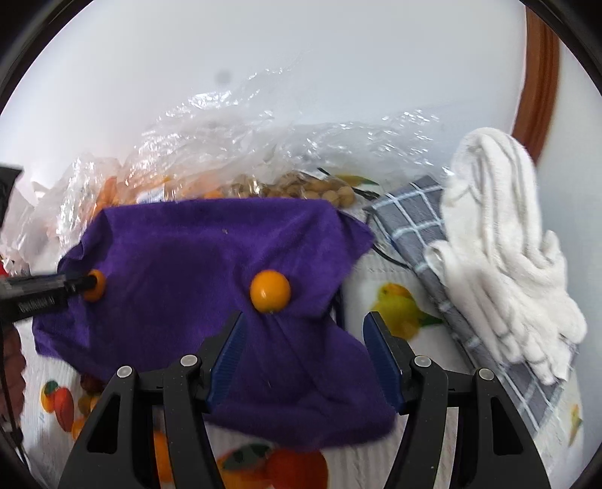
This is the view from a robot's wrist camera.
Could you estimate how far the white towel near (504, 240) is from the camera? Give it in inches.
6 inches from the camera.

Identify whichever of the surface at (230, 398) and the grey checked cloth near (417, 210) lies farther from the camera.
It would be the grey checked cloth near (417, 210).

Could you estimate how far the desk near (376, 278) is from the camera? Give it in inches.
Around 9 inches.

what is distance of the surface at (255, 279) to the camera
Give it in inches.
Its depth is about 7 inches.

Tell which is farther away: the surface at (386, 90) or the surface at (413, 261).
The surface at (386, 90) is farther.

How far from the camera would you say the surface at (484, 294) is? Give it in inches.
Roughly 6 inches from the viewpoint.

